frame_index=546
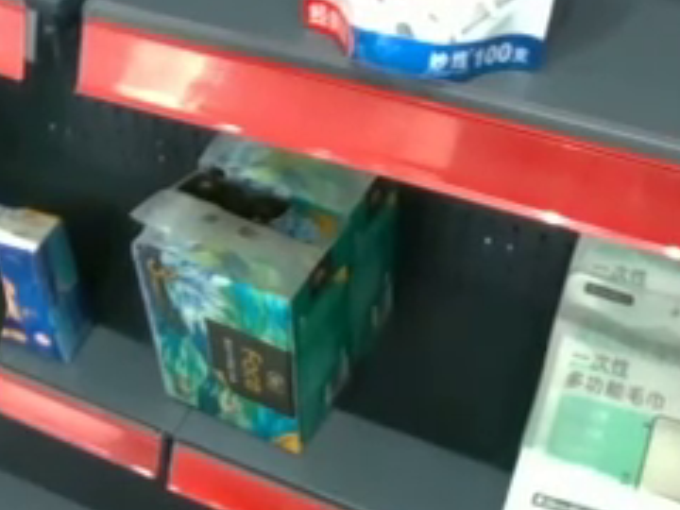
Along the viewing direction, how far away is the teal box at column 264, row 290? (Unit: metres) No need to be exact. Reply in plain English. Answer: It's about 0.61 m away.
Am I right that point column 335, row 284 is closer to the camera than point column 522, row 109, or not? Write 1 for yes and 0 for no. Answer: 0
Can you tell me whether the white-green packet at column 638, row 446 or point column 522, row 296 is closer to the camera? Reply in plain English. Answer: Looks like the white-green packet at column 638, row 446.
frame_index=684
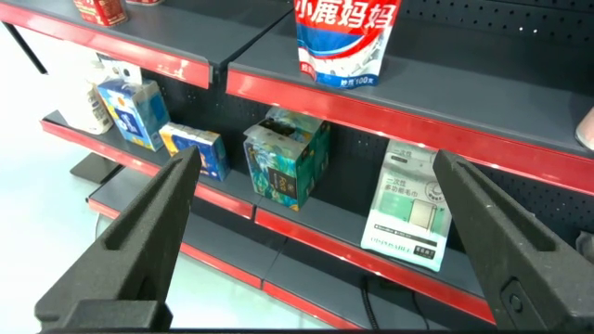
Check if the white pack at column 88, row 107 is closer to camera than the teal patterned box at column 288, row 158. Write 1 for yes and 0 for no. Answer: 0
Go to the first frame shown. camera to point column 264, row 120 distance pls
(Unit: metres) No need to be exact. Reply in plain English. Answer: About 0.45 m.
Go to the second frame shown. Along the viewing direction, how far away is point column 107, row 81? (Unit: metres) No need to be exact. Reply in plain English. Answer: Point column 107, row 81 sits about 0.80 m away.
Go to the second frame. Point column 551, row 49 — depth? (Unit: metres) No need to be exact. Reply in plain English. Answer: The camera is 0.50 m from point column 551, row 49.
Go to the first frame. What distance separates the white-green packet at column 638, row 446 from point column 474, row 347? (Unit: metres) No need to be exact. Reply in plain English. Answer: My estimate is 0.19 m.
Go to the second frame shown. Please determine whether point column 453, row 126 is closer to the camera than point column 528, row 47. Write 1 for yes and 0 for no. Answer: 1
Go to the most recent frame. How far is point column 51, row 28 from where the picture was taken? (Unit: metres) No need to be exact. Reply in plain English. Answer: Somewhere near 0.61 m.
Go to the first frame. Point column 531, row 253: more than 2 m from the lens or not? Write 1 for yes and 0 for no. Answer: 0
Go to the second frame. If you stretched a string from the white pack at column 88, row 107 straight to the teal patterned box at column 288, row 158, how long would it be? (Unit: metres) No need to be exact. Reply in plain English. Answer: 0.65 m or so.
